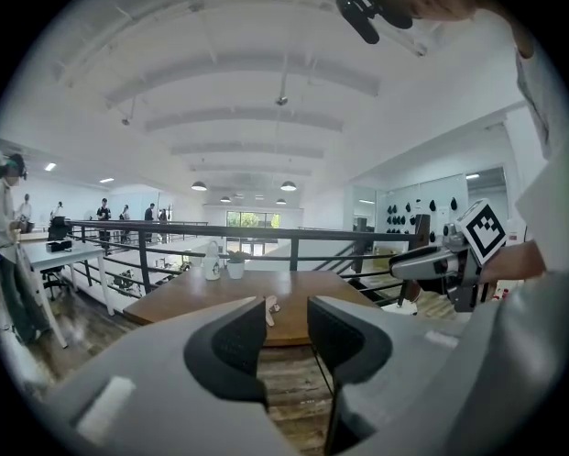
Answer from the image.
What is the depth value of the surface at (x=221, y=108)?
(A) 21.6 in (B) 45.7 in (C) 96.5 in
(C)
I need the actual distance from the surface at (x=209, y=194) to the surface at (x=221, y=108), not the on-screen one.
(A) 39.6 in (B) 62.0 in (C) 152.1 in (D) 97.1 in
(C)
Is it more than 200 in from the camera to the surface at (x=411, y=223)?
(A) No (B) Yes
(A)
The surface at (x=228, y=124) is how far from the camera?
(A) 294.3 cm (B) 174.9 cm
(A)
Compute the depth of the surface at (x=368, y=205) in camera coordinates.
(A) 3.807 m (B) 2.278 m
(A)
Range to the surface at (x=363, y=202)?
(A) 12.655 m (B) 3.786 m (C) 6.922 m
(B)
